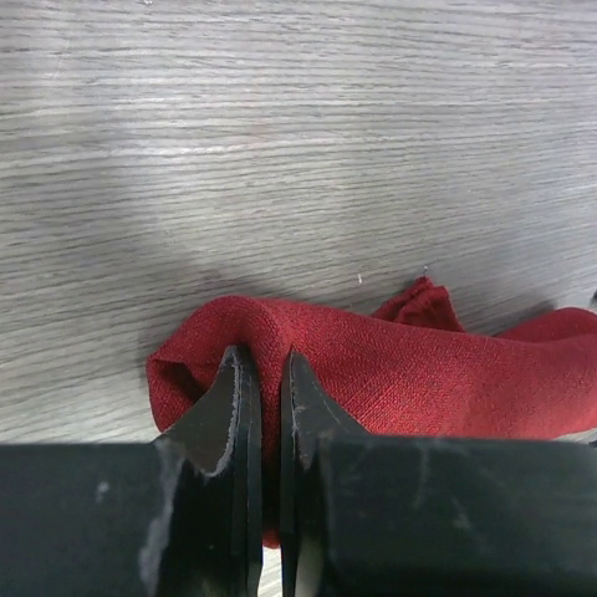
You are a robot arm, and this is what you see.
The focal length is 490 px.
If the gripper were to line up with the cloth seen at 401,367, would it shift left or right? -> Right!
